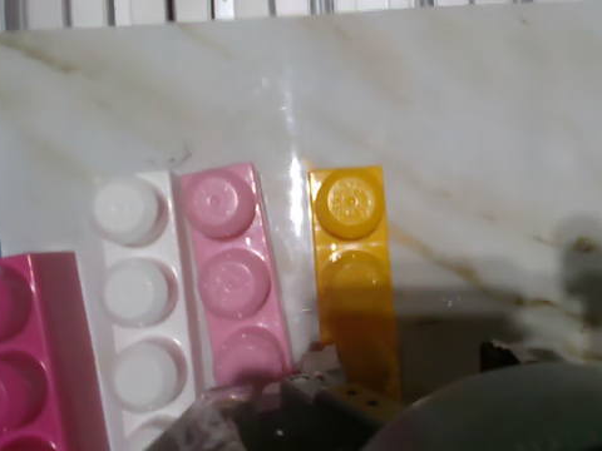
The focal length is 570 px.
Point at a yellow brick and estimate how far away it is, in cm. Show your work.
Position in the image: (348, 199)
Opposite edges: (317, 287), (390, 282)
Size in pixels = sqrt((390 - 317)^2 + (287 - 282)^2) = 73 px
Actual size: about 2.9 cm
Distance from the camera = focal length * actual size / size in pixels = 570 * 2.9 / 73 = 22.6 cm
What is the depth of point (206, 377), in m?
0.24
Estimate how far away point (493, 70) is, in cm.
25.5
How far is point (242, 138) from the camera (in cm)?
25.3
